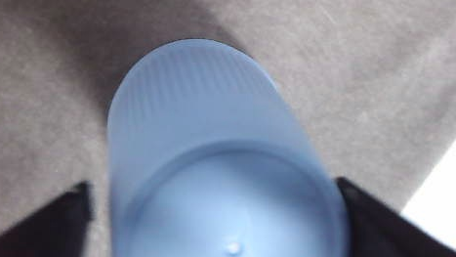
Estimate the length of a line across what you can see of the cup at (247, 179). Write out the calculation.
Actual size ≈ 5.6 cm
Edges: (111, 185), (327, 176)
Apparent size = √((327 − 111)² + (185 − 176)²) = 216 px
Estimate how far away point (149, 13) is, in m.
0.22
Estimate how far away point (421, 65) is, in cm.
24.1
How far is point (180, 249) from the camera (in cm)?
10.1
